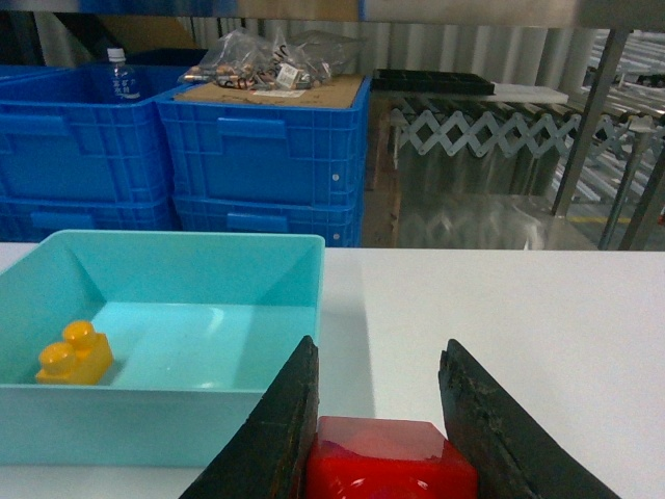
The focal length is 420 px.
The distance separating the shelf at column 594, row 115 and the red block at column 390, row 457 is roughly 1.471 meters.
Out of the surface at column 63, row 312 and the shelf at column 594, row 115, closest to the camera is the surface at column 63, row 312.
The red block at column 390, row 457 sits 0.075 meters from the camera.
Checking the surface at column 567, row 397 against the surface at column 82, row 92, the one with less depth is the surface at column 567, row 397.
